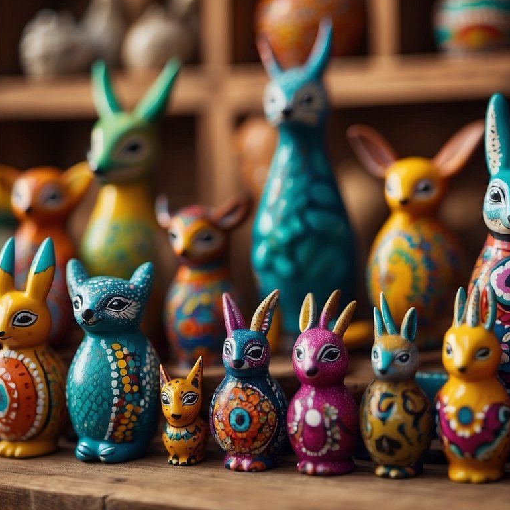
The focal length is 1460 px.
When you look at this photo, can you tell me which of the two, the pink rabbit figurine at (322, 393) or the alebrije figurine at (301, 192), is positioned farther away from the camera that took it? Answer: The alebrije figurine.
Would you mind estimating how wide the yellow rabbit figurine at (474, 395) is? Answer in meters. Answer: 0.037 m.
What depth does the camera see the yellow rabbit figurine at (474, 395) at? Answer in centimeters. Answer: 76.0 cm.
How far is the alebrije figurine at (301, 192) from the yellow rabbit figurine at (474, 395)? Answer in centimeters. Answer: 20.6 cm.
